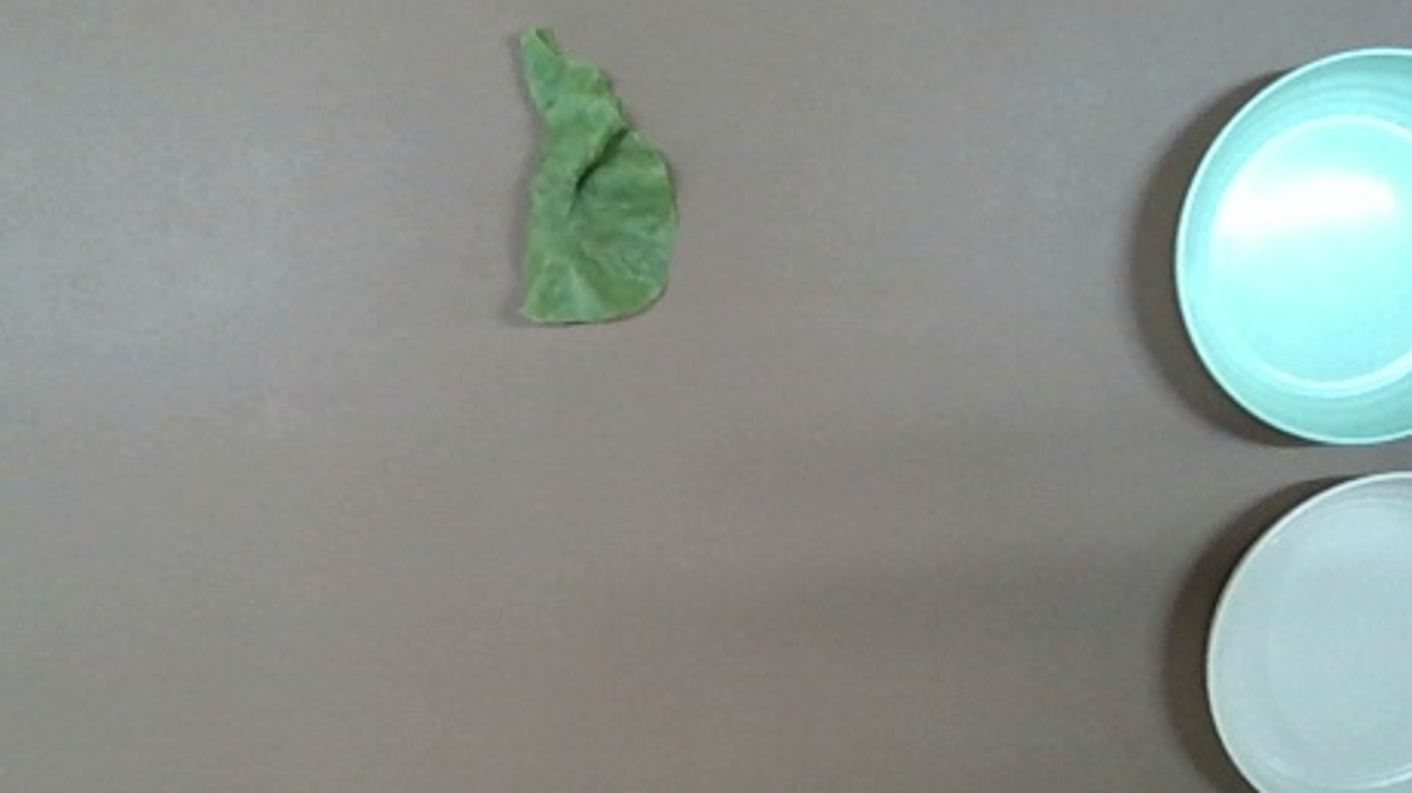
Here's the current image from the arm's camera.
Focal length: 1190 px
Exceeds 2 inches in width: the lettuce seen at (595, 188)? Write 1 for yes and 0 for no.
1
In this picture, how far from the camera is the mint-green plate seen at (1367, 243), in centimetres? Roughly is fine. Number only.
61
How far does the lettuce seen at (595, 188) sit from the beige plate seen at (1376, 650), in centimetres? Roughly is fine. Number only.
49
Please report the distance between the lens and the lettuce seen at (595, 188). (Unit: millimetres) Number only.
604
